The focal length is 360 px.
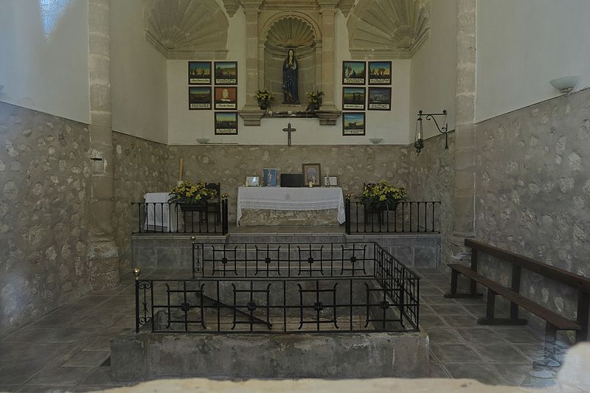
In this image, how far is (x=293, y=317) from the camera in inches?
196

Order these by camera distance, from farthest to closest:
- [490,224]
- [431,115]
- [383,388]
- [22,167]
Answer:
[431,115] → [490,224] → [22,167] → [383,388]

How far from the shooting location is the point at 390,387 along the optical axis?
105 inches

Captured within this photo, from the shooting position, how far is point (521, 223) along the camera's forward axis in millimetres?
4137

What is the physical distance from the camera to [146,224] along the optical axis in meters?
6.75

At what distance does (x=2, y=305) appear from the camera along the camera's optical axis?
366 centimetres

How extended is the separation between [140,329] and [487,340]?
3.20 m

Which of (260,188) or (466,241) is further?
(260,188)

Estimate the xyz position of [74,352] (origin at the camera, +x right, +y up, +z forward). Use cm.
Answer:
(-200, -142, 327)

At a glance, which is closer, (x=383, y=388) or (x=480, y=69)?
(x=383, y=388)

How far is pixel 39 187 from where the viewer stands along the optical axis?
166 inches

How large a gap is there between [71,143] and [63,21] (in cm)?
157

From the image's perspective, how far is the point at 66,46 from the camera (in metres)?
4.75

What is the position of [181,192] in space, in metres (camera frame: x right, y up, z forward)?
(-2.12, 0.07, 6.71)

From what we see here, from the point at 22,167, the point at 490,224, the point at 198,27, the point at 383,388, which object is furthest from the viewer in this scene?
the point at 198,27

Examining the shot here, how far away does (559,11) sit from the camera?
3424 mm

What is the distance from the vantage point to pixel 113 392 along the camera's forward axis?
2633 mm

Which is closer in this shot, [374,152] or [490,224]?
[490,224]

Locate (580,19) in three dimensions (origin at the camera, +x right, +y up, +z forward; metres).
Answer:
(2.51, 1.55, 3.15)

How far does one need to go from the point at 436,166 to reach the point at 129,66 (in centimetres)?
598

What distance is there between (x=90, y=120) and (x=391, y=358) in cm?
507

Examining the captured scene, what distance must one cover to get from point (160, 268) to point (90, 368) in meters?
3.31

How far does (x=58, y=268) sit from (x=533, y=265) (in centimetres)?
547
